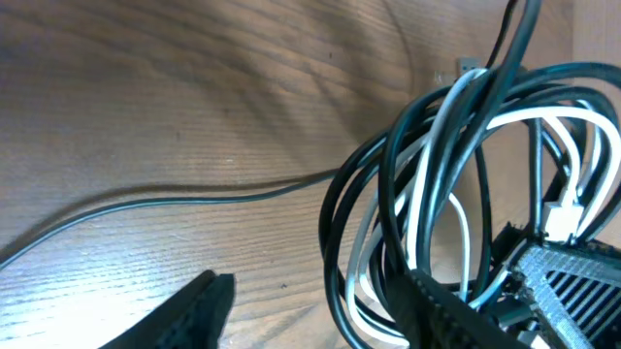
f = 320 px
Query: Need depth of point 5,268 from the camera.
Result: roughly 0.157 metres
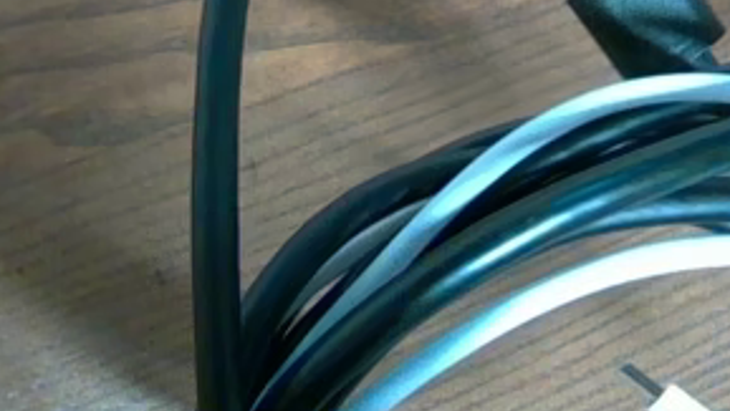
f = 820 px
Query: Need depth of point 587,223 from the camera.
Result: roughly 0.082 metres
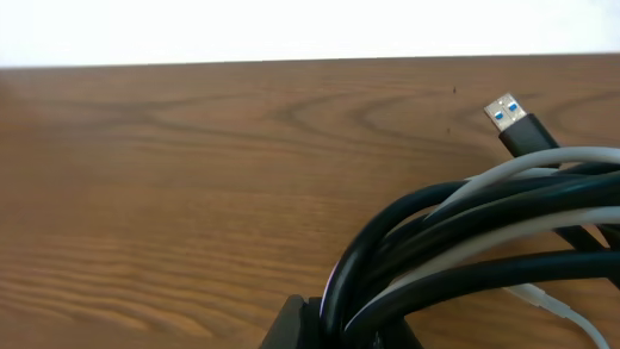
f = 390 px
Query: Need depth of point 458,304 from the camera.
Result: roughly 0.295 metres
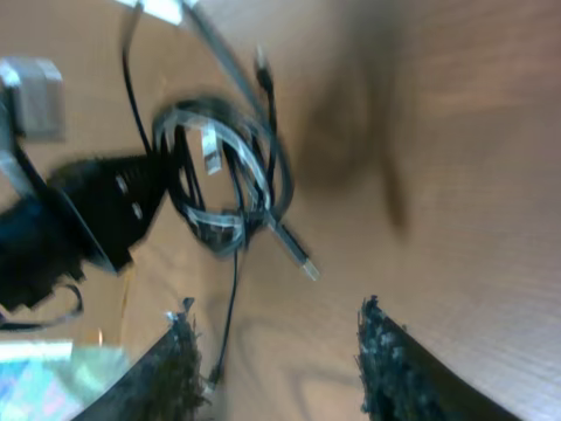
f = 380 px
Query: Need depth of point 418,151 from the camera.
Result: roughly 0.248 metres
